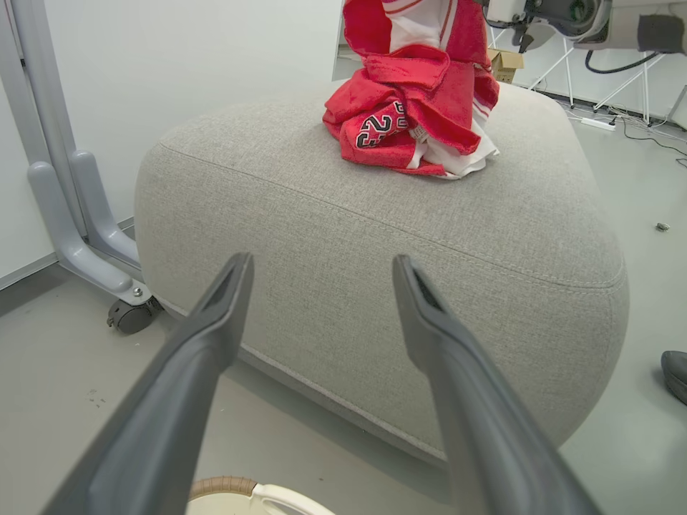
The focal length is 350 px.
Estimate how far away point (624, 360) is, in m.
0.644
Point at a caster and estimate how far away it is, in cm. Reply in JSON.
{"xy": [129, 314], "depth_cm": 55.5}
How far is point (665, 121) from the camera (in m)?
2.536
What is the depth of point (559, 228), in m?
0.302
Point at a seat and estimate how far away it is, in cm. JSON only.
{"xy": [354, 235], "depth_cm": 31.4}
